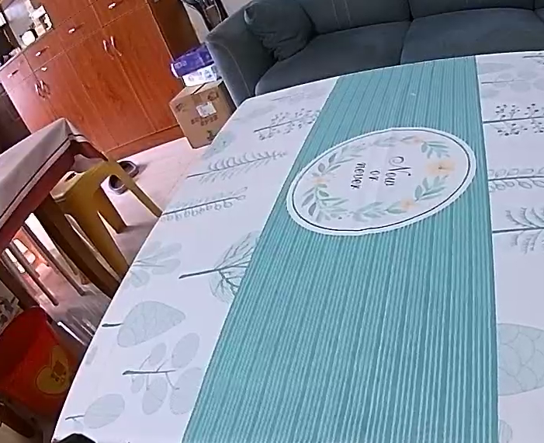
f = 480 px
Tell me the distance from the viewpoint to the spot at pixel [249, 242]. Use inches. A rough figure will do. About 19in.
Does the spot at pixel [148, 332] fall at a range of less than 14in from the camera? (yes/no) No.
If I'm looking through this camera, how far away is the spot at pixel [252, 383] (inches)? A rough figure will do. About 13in.
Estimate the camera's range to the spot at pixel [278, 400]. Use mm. About 321mm.
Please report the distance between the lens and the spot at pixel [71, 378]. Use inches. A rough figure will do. About 56in.
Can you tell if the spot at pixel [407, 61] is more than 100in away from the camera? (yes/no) No.
